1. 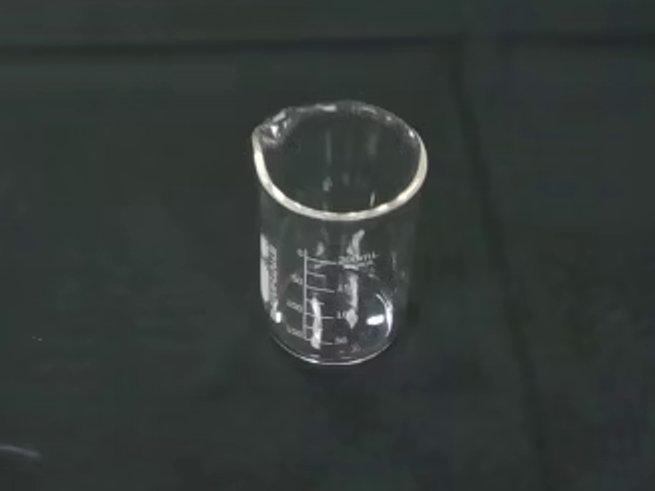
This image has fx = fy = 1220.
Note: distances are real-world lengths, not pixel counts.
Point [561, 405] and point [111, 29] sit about 34 cm from each other.
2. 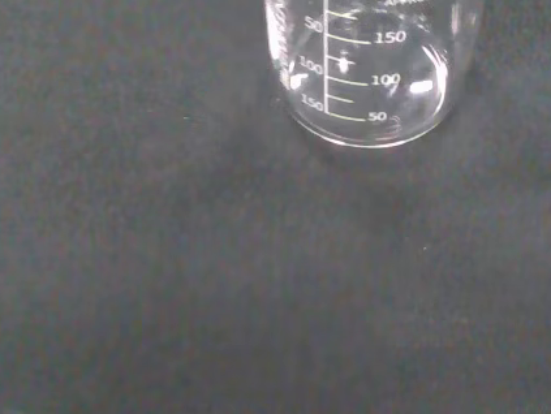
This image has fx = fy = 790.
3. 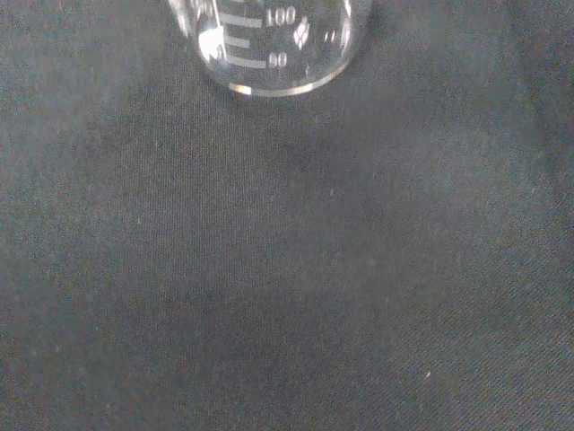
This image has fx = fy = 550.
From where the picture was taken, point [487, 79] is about 18 cm away.
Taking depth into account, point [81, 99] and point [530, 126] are 15 cm apart.
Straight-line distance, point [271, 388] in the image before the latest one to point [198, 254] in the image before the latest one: 5 cm.
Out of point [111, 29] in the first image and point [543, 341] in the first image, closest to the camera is point [543, 341] in the first image.
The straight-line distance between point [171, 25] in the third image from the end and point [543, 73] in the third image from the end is 21 cm.
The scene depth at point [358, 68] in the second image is 23 cm.
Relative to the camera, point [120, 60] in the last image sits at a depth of 19 cm.
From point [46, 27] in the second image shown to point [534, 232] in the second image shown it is 18 cm.
